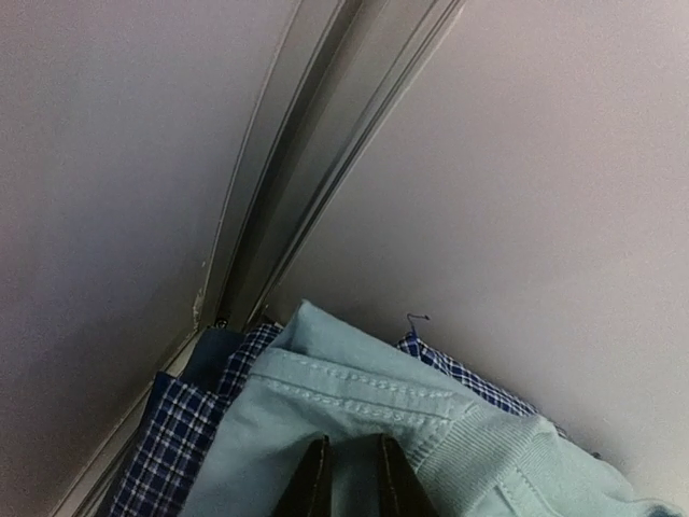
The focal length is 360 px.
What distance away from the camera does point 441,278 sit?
146 mm

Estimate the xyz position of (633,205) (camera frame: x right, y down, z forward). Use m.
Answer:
(0.090, -0.019, 0.091)

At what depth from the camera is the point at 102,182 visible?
67mm

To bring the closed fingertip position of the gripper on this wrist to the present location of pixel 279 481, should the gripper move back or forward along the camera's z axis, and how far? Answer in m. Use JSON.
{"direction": "back", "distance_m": 0.018}

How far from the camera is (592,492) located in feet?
0.314

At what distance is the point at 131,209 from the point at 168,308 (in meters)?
0.079

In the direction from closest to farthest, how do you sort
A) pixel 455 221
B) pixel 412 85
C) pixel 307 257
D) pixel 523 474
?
1. pixel 523 474
2. pixel 412 85
3. pixel 455 221
4. pixel 307 257

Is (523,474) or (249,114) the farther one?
(249,114)

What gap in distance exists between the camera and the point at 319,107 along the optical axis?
11.2cm

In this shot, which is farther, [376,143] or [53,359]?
[376,143]

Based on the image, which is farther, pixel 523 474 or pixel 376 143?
pixel 376 143

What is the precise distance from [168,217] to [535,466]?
135 millimetres

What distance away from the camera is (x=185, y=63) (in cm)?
6.6

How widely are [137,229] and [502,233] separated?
119mm

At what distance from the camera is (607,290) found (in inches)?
4.46

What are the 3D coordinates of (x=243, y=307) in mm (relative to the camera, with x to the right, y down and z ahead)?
(-60, 23, 195)

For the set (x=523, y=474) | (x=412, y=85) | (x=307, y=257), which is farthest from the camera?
(x=307, y=257)

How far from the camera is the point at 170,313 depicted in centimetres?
15.8

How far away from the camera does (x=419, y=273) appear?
0.490ft

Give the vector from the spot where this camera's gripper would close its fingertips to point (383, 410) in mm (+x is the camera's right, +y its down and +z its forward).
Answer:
(7, -19, -12)

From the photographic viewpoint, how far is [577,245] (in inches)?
4.31

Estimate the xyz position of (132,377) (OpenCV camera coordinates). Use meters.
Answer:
(-0.112, 0.057, 0.157)

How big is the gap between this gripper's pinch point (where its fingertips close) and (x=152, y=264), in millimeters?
91

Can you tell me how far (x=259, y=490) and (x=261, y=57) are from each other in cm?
11.3

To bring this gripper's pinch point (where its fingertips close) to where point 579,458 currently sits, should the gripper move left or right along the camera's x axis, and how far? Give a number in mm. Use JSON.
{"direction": "right", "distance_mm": 81}

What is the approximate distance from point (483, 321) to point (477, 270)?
0.027 metres

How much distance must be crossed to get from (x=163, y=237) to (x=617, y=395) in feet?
0.693
